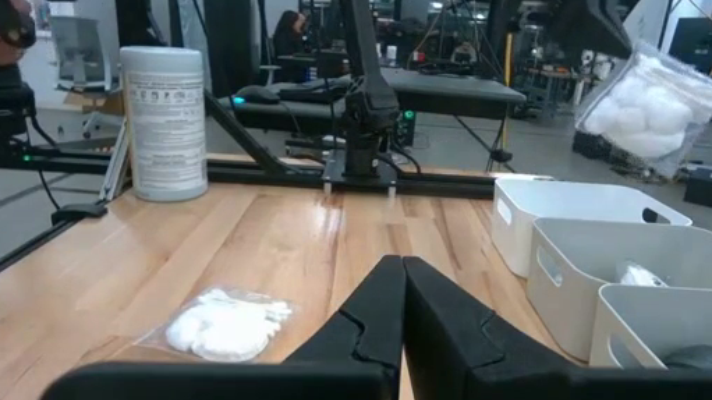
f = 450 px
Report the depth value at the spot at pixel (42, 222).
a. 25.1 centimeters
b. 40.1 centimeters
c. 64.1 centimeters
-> c
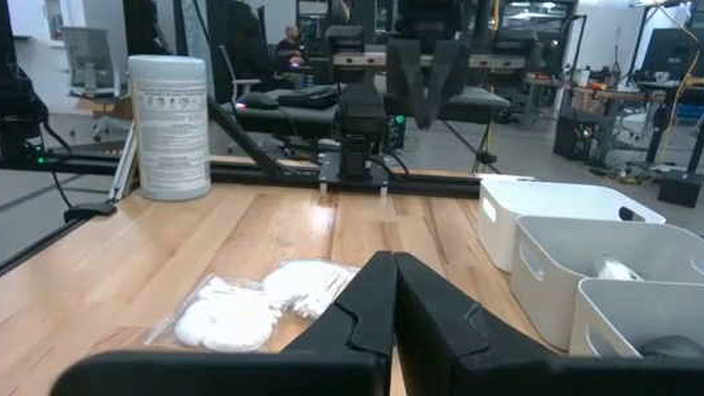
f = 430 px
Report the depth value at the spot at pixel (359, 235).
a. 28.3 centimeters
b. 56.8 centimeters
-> b
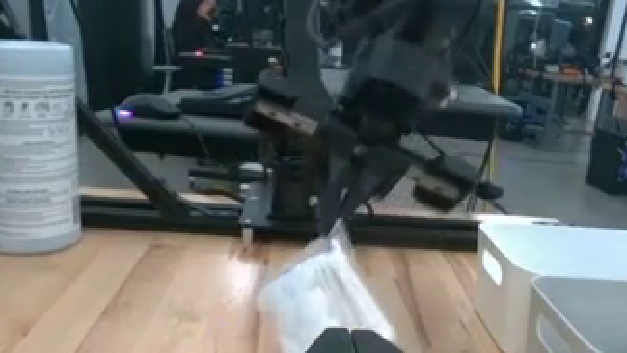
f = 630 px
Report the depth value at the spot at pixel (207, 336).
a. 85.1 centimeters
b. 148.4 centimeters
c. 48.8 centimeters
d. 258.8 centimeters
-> c
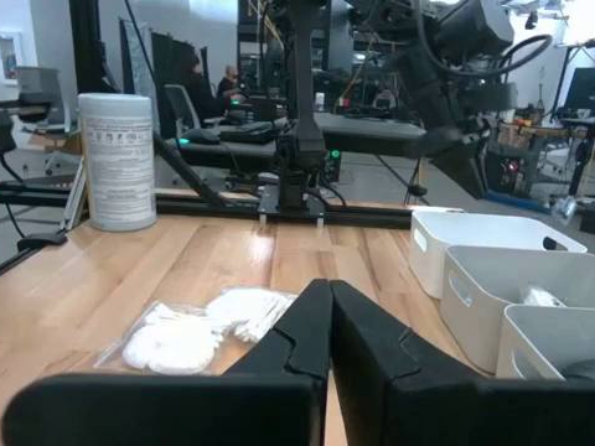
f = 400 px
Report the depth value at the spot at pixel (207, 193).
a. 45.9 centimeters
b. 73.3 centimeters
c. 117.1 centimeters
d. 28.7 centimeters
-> b
